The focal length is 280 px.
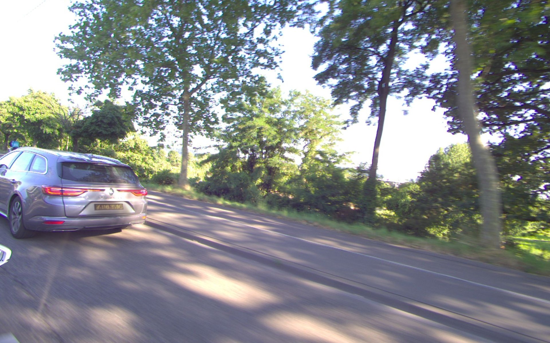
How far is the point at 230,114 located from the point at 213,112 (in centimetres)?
420

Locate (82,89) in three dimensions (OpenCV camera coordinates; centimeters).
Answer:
(-769, -343, 1120)

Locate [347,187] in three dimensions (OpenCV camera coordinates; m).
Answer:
(3.99, 0.46, 15.82)

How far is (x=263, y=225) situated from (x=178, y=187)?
5.82 meters

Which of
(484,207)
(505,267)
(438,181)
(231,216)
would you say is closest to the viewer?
(505,267)

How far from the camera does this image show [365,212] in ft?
46.6

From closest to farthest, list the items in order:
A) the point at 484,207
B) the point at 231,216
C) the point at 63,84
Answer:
the point at 484,207 → the point at 231,216 → the point at 63,84

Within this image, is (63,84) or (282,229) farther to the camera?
(63,84)

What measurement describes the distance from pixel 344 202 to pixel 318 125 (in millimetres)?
13337

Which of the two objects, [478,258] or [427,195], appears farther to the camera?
[427,195]

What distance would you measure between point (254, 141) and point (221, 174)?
4.90m

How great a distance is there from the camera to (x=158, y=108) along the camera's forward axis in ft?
46.3

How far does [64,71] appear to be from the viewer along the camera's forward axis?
413 inches

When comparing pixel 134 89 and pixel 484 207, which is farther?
pixel 134 89

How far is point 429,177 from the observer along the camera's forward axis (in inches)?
739

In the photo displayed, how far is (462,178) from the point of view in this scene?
1452 cm

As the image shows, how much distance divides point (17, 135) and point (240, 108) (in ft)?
109

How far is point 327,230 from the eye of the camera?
7538mm

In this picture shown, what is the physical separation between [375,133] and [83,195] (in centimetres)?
1292

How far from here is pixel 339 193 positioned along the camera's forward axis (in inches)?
618

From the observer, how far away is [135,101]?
544 inches

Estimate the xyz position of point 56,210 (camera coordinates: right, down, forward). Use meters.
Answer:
(-3.02, 0.42, 3.88)

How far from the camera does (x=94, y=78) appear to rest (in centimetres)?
1142
